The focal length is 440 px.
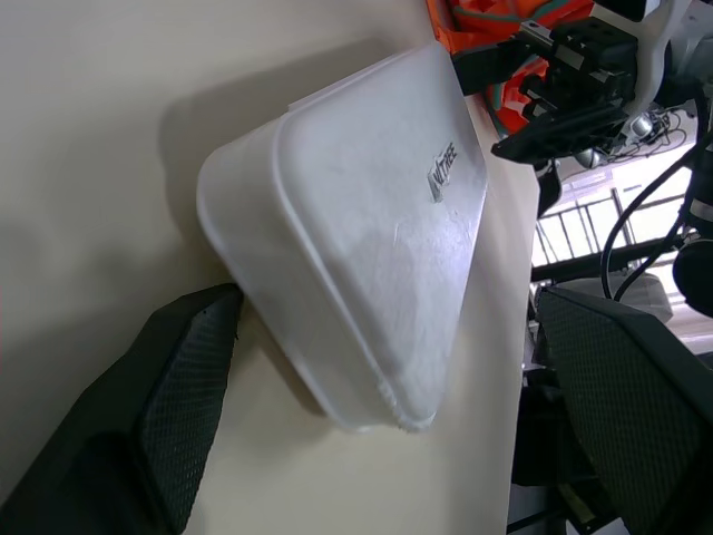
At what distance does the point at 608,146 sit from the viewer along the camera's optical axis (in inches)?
9.29

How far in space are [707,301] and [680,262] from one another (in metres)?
0.032

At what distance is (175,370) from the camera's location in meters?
0.066

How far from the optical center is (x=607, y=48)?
0.210 metres

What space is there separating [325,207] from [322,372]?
0.126 ft

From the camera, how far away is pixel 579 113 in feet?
0.722

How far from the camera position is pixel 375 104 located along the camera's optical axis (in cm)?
11.6

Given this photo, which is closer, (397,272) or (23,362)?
(23,362)

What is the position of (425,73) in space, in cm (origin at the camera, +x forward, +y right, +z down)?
(16.4, 2.6, -7.4)

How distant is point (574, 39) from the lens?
0.720 feet

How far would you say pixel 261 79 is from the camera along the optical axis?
13.0 cm

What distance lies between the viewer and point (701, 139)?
259mm

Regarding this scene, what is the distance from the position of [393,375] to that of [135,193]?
0.216 feet

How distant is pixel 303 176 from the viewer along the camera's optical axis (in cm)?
8.0

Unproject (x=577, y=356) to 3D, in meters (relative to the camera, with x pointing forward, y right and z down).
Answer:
(0.085, 0.043, 0.017)

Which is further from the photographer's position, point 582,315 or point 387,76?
point 387,76

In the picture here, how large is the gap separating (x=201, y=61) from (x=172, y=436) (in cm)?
9.2

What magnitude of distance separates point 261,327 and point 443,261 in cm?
6.0

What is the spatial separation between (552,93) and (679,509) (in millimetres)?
236

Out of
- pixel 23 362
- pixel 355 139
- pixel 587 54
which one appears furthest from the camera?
pixel 587 54

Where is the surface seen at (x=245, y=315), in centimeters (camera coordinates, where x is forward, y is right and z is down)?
(10.5, -2.7, 1.1)

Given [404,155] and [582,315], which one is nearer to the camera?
[582,315]

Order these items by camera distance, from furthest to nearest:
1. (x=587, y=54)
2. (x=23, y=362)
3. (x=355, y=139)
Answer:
(x=587, y=54) > (x=355, y=139) > (x=23, y=362)
